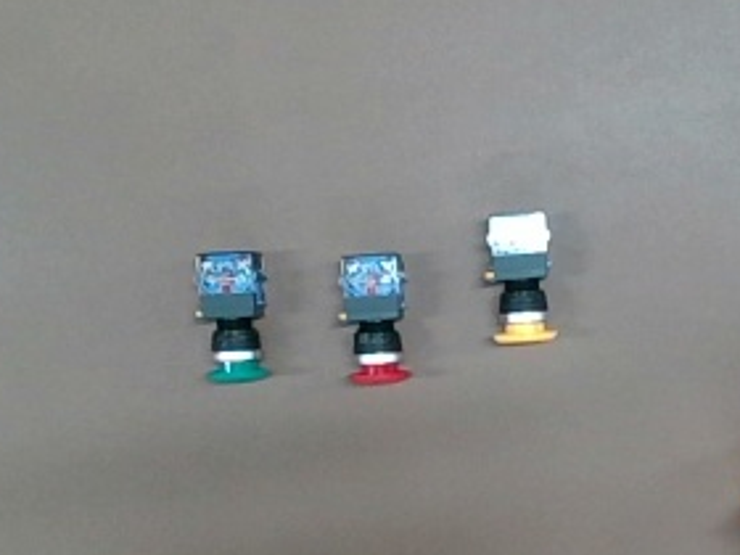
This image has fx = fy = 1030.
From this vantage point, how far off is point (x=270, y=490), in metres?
0.667 m
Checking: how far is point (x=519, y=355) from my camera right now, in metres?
0.637 m
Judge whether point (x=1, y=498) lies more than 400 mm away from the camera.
Yes
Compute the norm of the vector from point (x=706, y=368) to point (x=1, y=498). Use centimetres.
46.5 cm
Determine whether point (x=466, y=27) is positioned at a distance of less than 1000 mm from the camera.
Yes
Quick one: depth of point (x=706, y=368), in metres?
0.619 m
